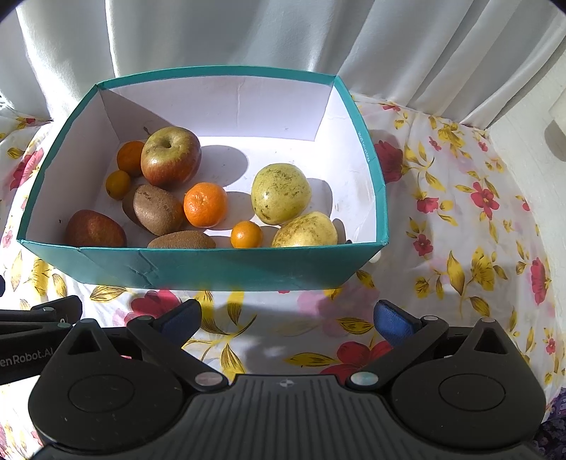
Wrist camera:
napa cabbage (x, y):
Napa cabbage not visible.
viewer distance to the flowered cloth at <478, 212>:
334mm.
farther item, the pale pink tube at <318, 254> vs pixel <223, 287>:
Pale pink tube not found.
pixel of the teal box:
<212, 265>
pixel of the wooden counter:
No wooden counter in this image.
